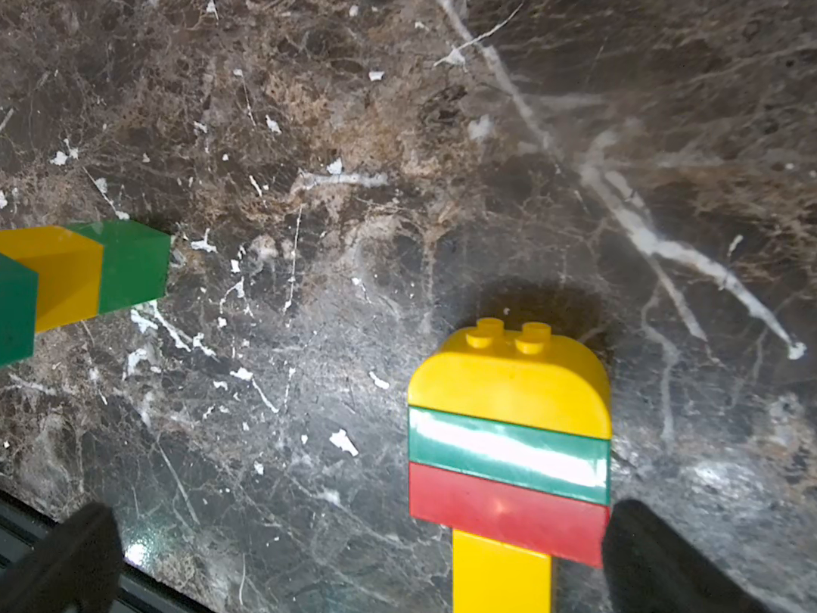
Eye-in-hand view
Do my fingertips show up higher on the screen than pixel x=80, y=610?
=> Yes
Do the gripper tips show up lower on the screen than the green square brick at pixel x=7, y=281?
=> Yes
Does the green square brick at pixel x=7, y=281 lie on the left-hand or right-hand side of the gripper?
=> Left
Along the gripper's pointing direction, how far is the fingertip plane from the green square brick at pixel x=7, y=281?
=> 0.089 m
